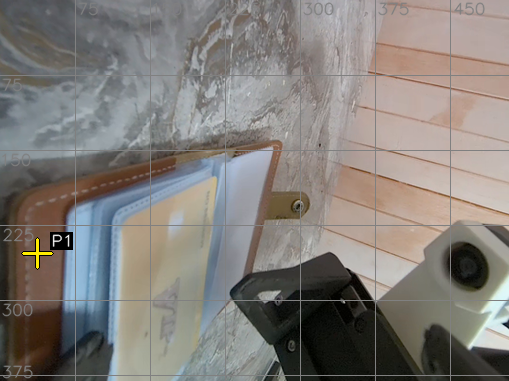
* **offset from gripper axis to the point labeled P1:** Left 5.4 cm, up 3.4 cm.
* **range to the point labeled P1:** 7.8 cm.
